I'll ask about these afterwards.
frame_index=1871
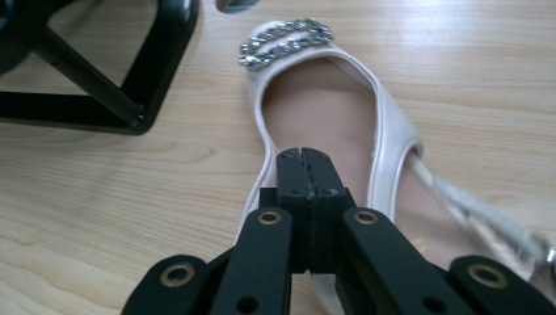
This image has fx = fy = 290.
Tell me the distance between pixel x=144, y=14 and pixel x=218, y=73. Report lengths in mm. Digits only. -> 137
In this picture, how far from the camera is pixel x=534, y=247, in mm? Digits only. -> 122
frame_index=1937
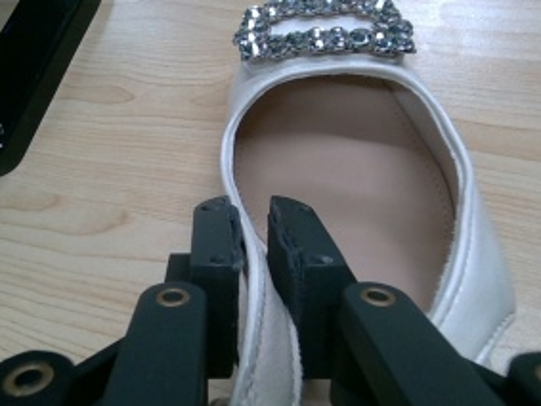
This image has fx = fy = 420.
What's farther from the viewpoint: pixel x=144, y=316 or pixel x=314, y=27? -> pixel x=314, y=27
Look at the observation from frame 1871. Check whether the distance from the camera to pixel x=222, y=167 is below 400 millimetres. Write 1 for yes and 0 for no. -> 1
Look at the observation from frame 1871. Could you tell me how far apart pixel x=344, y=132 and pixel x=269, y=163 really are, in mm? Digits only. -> 51
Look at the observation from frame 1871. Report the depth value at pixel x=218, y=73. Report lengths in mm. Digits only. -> 236
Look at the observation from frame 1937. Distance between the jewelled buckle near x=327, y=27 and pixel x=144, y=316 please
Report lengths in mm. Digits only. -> 118
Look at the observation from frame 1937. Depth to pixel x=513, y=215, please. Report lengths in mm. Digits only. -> 155
